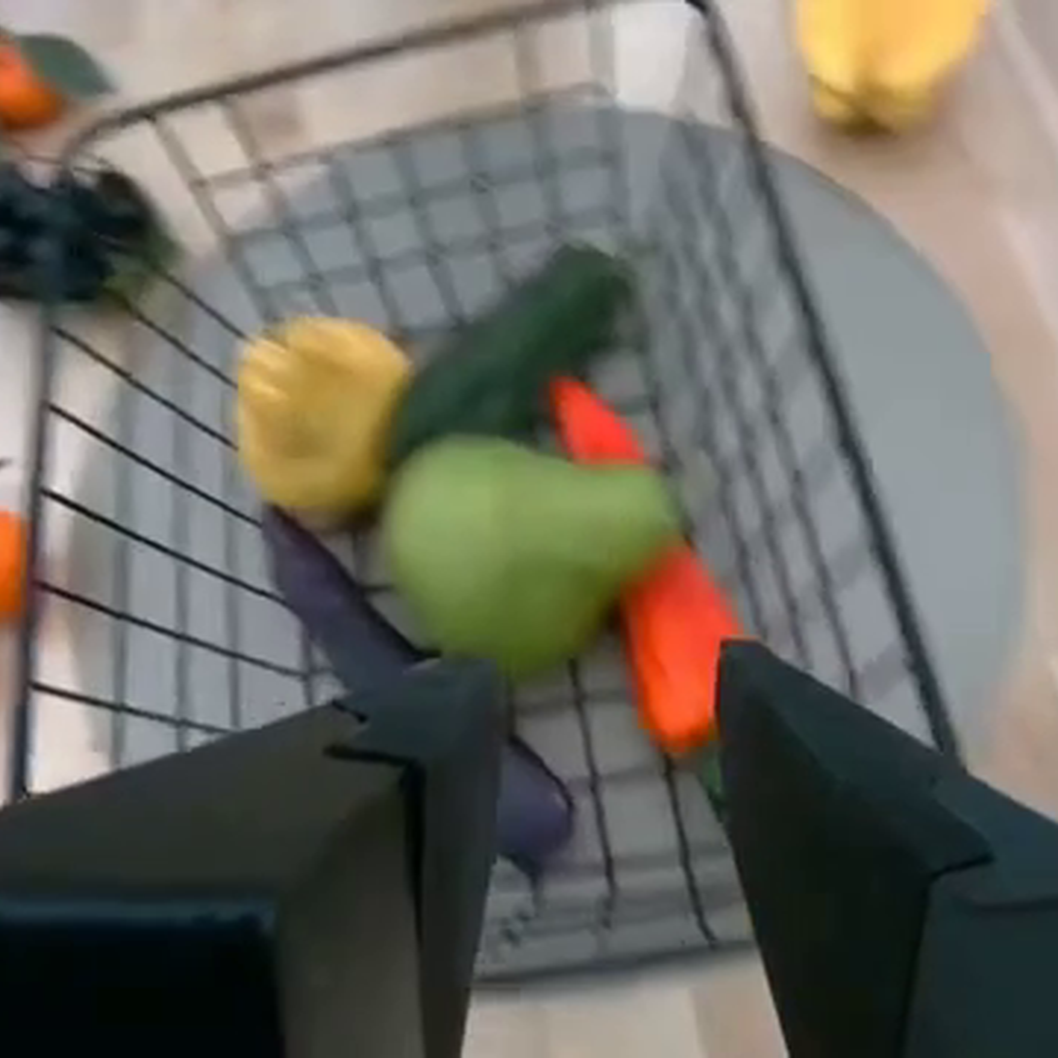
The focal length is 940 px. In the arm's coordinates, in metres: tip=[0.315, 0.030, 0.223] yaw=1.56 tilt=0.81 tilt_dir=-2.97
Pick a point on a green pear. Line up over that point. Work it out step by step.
Green pear: at (527, 533)
Spot straight below the gripper: (660, 860)
Gap right in the image ≈ -0.030 m
Gap up in the image ≈ 0.088 m
Image right, in the arm's axes = (cos(yaw), sin(yaw)) = (cos(1.56), sin(1.56)) = (0.011, 1.000)
Image up, in the arm's axes = (-sin(yaw), cos(yaw)) = (-1.000, 0.011)
Move = gap right × image right + gap up × image up = -0.030 × (0.011, 1.000) + 0.088 × (-1.000, 0.011) = (-0.088, -0.029) m
Goal = tip + move = (0.315, 0.030) + (-0.088, -0.029) = (0.227, 0.001) m
Length of the move = √((-0.088)² + (-0.029)²) = 0.093 m
Lined up to begin with (within 0.02 m)? 0.093 ≥ 0.02, so no
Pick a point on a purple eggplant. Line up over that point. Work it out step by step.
Purple eggplant: at (368, 650)
Spot straight below the gripper: (660, 860)
Gap right in the image ≈ -0.095 m
Gap up in the image ≈ 0.069 m
Image right, in the arm's axes = (cos(yaw), sin(yaw)) = (cos(1.56), sin(1.56)) = (0.011, 1.000)
Image up, in the arm's axes = (-sin(yaw), cos(yaw)) = (-1.000, 0.011)
Move = gap right × image right + gap up × image up = -0.095 × (0.011, 1.000) + 0.069 × (-1.000, 0.011) = (-0.070, -0.094) m
Goal = tip + move = (0.315, 0.030) + (-0.070, -0.094) = (0.245, -0.064) m
Length of the move = √((-0.070)² + (-0.094)²) = 0.117 m
Lined up to begin with (within 0.02 m)? 0.117 ≥ 0.02, so no
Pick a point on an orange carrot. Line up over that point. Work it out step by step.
Orange carrot: at (677, 612)
Spot straight below the gripper: (660, 860)
Gap right in the image ≈ 0.012 m
Gap up in the image ≈ 0.073 m
Image right, in the arm's axes = (cos(yaw), sin(yaw)) = (cos(1.56), sin(1.56)) = (0.011, 1.000)
Image up, in the arm's axes = (-sin(yaw), cos(yaw)) = (-1.000, 0.011)
Move = gap right × image right + gap up × image up = 0.012 × (0.011, 1.000) + 0.073 × (-1.000, 0.011) = (-0.073, 0.013) m
Goal = tip + move = (0.315, 0.030) + (-0.073, 0.013) = (0.242, 0.043) m
Length of the move = √((-0.073)² + 0.013²) = 0.074 m
Lined up to begin with (within 0.02 m)? 0.074 ≥ 0.02, so no
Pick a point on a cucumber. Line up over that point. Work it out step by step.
Cucumber: at (539, 336)
Spot straight below the gripper: (660, 860)
Gap right in the image ≈ -0.030 m
Gap up in the image ≈ 0.184 m
Image right, in the arm's axes = (cos(yaw), sin(yaw)) = (cos(1.56), sin(1.56)) = (0.011, 1.000)
Image up, in the arm's axes = (-sin(yaw), cos(yaw)) = (-1.000, 0.011)
Move = gap right × image right + gap up × image up = -0.030 × (0.011, 1.000) + 0.184 × (-1.000, 0.011) = (-0.184, -0.028) m
Goal = tip + move = (0.315, 0.030) + (-0.184, -0.028) = (0.131, 0.002) m
Length of the move = √((-0.184)² + (-0.028)²) = 0.186 m
Lined up to begin with (within 0.02 m)? 0.186 ≥ 0.02, so no
